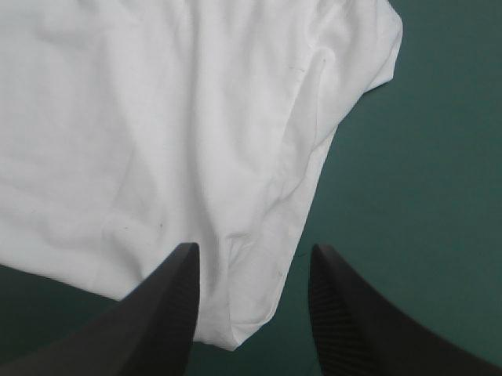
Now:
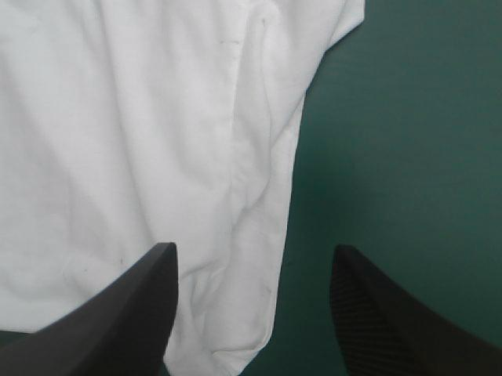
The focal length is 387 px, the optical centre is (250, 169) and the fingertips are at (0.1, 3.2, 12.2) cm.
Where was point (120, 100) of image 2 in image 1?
[197, 94]
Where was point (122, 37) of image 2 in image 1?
[210, 48]
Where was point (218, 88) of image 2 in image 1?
[280, 101]
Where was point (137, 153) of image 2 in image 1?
[203, 136]
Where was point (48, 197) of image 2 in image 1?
[107, 160]
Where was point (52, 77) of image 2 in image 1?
[140, 65]
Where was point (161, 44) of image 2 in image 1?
[241, 59]
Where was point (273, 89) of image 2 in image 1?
[319, 111]
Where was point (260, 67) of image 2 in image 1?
[316, 92]
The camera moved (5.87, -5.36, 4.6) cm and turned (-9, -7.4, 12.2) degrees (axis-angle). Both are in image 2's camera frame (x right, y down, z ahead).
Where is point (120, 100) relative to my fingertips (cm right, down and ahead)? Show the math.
Match in image 1: (197, 94)
Lens distortion: small
Without the rotation = (197, 94) rotated by (9, 7.4, -12.2) degrees = (224, 38)
Disparity in x = 224 - 120 = 104 px
Pixels from centre = 224 - 250 = -26 px
Depth = (focal length * move right - pixels from centre * move ahead) / disparity = (387 * 5.87 - (-26) * 4.6) / 104 = (2271.69 - (-119.6)) / 104 = 2391.29 / 104 = 23.0 cm
Right of the camera = (x - centre x) * depth / focal length = (120 - 250) * 23.0 / 387 = -7.7 cm
Down from the camera = (y - centre y) * depth / focal length = (100 - 169) * 23.0 / 387 = -4.1 cm
Offset = (right, down, depth) - fingertips = (-7.7, -4.1, 23.0) - (0.1, 3.2, 12.2) = (-7.8, -7.3, 10.8) cm
Between the fingers? no
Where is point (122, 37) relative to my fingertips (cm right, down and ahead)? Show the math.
Match in image 1: (210, 48)
Lens distortion: small
Without the rotation = (210, 48) rotated by (9, 7.4, -12.2) degrees = (226, -14)
Disparity in x = 226 - 122 = 104 px
Pixels from centre = 226 - 250 = -24 px
Depth = (focal length * move right - pixels from centre * move ahead) / disparity = (387 * 5.87 - (-24) * 4.6) / 104 = (2271.69 - (-110.4)) / 104 = 2382.09 / 104 = 22.9 cm
Right of the camera = (x - centre x) * depth / focal length = (122 - 250) * 22.9 / 387 = -7.6 cm
Down from the camera = (y - centre y) * depth / focal length = (37 - 169) * 22.9 / 387 = -7.8 cm
Offset = (right, down, depth) - fingertips = (-7.6, -7.8, 22.9) - (0.1, 3.2, 12.2) = (-7.7, -11.0, 10.7) cm
Between the fingers? no
